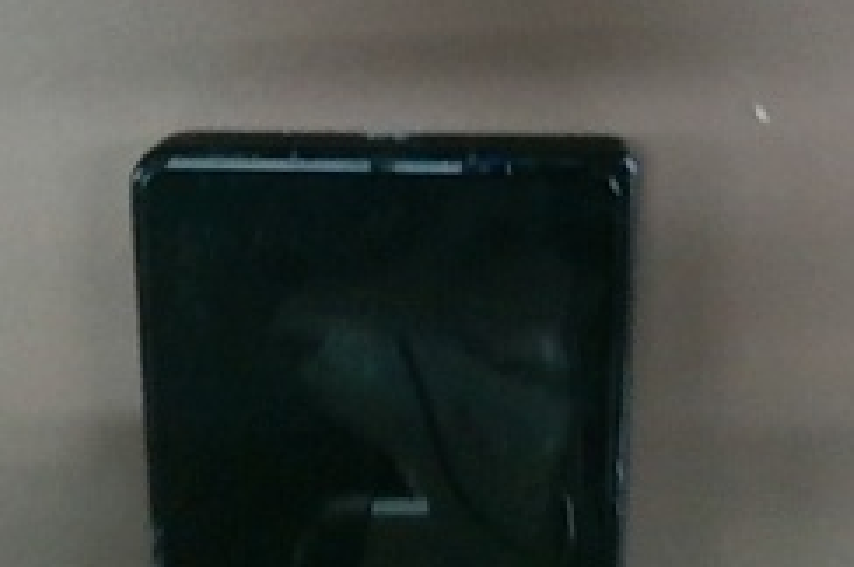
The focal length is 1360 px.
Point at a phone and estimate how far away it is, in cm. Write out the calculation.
Pixel: (379, 313)
Opposite edges: (159, 560), (617, 560)
Size in pixels = 617 - 159 = 458 px
True size: about 6.6 cm
Depth = focal length * true size / size in pixels = 1360 * 6.6 / 458 = 19.6 cm
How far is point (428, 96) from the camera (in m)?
0.19
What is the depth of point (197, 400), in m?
0.19
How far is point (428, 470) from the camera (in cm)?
19.1
